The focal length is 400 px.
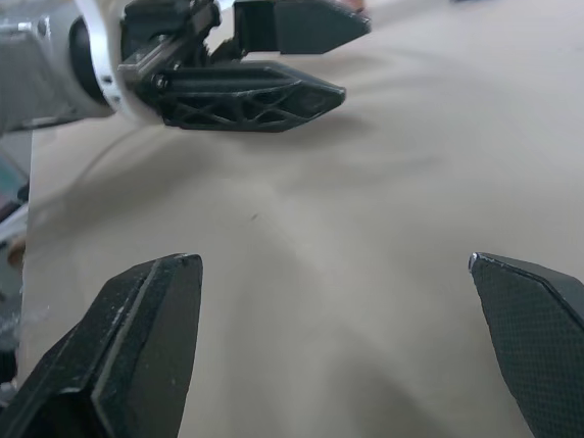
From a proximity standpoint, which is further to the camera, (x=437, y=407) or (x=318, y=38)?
(x=318, y=38)

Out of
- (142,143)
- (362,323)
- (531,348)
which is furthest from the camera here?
(142,143)

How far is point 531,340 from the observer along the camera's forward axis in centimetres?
7.4

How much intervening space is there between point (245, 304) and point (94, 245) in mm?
108

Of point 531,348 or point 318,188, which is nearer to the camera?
point 531,348

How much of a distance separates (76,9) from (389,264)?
0.189 m

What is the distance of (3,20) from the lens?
0.198 m

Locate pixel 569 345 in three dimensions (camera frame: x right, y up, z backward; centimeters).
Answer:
(4.6, -2.1, -6.4)

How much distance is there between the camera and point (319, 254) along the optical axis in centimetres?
13.6

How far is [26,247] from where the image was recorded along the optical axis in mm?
223

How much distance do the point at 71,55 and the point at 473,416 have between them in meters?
0.223

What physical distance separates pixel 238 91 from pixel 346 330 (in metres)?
0.102

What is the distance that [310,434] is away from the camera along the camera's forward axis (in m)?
0.091

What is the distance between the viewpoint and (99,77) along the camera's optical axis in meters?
0.183

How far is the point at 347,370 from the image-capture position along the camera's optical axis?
0.101 m

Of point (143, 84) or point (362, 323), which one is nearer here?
point (362, 323)

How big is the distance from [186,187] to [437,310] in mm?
146

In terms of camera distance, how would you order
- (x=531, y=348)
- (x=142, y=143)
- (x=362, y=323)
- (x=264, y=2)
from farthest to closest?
(x=142, y=143) > (x=264, y=2) > (x=362, y=323) > (x=531, y=348)

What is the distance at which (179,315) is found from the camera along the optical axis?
7.8 centimetres

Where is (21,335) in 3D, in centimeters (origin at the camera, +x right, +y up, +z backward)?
(-10.9, -4.7, -16.0)

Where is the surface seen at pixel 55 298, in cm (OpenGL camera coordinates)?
(-10.3, -3.5, -17.3)

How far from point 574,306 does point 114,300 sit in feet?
0.254

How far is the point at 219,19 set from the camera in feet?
0.646
